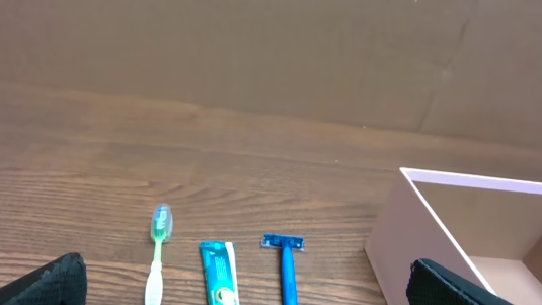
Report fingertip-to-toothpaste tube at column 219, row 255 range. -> about 21.4 centimeters
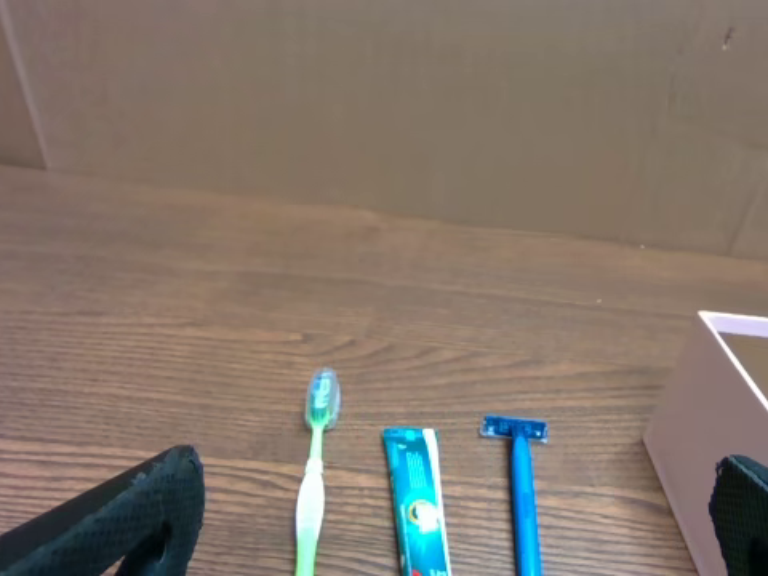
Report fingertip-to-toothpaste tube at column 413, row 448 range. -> about 21.6 centimeters
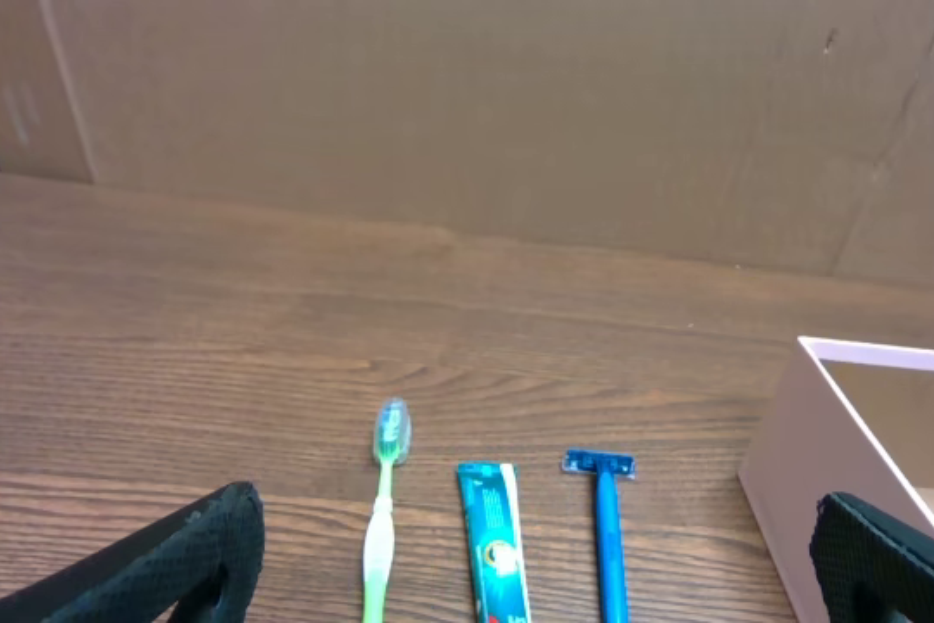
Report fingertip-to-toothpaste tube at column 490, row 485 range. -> about 21.6 centimeters
